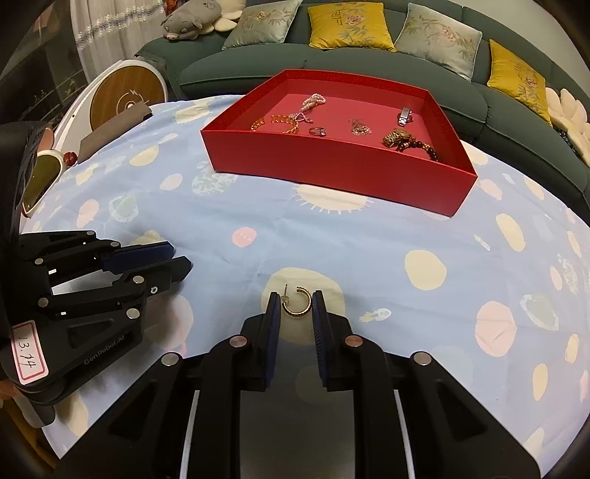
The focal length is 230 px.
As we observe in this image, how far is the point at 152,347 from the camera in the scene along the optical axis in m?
0.120

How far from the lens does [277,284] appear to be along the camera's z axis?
14.7 cm

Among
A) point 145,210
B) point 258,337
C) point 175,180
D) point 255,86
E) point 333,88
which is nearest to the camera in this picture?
point 258,337

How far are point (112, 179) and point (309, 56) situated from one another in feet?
2.749

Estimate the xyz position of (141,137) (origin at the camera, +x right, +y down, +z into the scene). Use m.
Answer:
(-0.276, -0.181, 0.308)

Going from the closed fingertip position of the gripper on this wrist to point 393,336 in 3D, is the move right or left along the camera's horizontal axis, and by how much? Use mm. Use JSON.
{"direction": "right", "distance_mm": 59}

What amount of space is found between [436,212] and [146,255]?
0.779ft

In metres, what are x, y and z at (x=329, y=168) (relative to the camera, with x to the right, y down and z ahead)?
(0.028, -0.057, 0.176)

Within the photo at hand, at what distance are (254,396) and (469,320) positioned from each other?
0.492 ft

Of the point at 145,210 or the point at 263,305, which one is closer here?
the point at 263,305

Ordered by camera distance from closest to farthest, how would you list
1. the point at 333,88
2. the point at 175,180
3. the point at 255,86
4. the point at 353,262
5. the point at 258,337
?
1. the point at 258,337
2. the point at 353,262
3. the point at 175,180
4. the point at 333,88
5. the point at 255,86

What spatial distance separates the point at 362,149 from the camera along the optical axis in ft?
0.498

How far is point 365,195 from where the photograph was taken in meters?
0.188

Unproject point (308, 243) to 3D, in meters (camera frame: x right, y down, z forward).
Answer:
(0.009, 0.003, 0.163)

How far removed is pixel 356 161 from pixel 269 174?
0.081m

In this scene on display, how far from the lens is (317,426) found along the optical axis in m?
0.093

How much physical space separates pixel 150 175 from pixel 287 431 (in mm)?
291

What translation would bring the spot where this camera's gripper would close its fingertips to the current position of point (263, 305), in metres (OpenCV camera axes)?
(-0.021, 0.005, 0.009)

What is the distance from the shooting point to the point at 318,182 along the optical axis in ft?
0.632

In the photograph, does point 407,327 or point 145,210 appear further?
point 145,210

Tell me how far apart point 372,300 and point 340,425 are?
0.267ft

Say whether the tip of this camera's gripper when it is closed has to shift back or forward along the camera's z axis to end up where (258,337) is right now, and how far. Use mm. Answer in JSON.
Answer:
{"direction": "back", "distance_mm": 44}

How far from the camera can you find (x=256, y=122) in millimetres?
263

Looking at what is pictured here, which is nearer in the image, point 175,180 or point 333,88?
point 175,180

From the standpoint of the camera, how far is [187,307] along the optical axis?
0.139m

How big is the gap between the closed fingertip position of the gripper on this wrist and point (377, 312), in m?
0.051

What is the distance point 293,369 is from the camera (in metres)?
0.114
